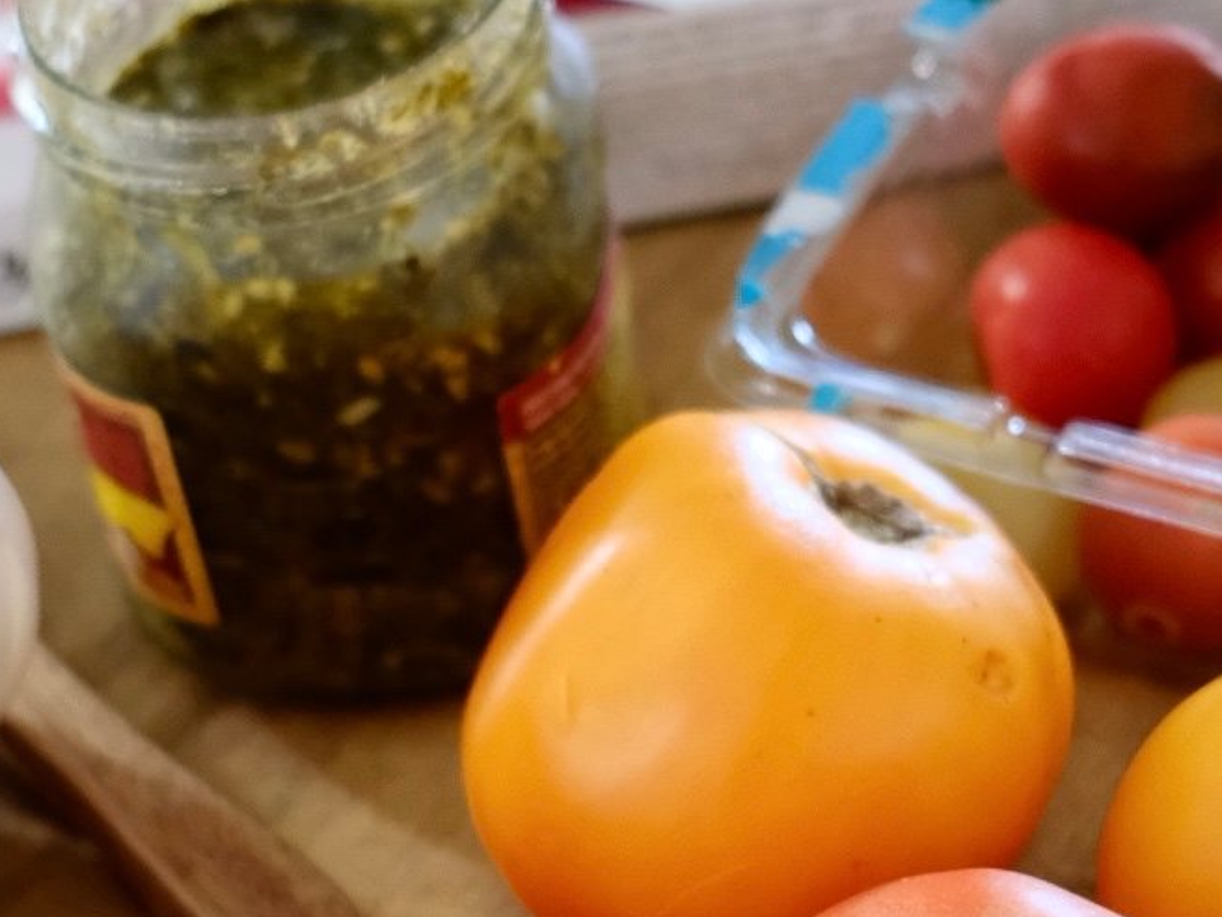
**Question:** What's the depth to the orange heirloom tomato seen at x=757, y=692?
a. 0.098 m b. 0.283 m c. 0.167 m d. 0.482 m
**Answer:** d

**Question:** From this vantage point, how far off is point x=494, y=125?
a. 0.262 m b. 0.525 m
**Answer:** b

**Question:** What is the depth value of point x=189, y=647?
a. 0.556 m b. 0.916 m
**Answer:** a

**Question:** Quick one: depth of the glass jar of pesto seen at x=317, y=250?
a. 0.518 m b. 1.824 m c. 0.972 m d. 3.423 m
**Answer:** a

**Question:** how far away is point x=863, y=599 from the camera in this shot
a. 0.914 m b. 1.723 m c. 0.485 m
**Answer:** c

